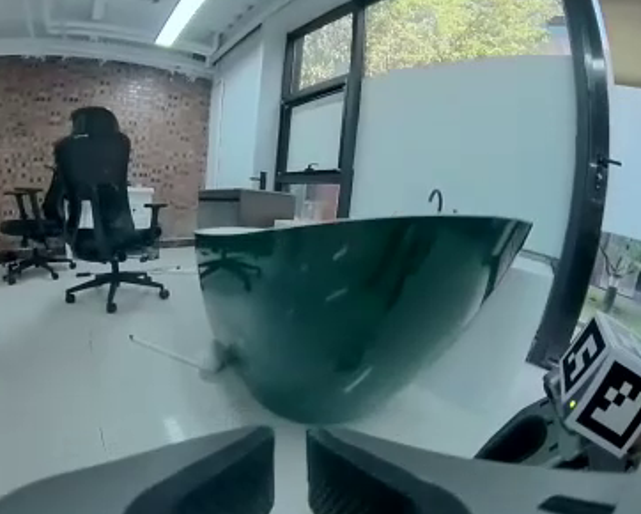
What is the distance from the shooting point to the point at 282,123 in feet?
15.318

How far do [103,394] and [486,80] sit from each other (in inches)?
165.08

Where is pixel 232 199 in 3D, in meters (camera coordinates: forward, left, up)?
(2.764, 0.926, 0.630)

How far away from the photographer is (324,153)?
406.8cm

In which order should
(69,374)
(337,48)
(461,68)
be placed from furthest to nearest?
(337,48)
(461,68)
(69,374)

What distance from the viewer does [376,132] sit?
3.468m

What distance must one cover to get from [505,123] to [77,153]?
3.989 metres

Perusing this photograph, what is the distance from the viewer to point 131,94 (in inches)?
183.47

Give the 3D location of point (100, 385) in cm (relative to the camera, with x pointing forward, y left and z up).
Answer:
(110.9, 123.5, -69.9)

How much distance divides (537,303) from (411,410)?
0.937 m

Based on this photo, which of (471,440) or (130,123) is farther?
(130,123)

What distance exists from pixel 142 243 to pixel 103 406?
1.754 meters

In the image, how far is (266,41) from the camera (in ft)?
14.001

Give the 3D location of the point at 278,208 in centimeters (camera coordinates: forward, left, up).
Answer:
(297.8, 46.0, 55.2)

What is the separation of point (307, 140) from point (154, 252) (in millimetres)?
3550

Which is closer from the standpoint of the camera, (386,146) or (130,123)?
(386,146)

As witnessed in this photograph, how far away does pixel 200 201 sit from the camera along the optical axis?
11.192ft

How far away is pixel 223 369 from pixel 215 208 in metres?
2.132

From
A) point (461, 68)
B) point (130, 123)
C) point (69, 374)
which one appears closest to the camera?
point (69, 374)

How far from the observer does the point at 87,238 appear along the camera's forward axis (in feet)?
6.162

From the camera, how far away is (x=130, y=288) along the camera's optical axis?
2810 mm

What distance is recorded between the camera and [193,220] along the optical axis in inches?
241.52

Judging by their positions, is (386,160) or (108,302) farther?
(386,160)
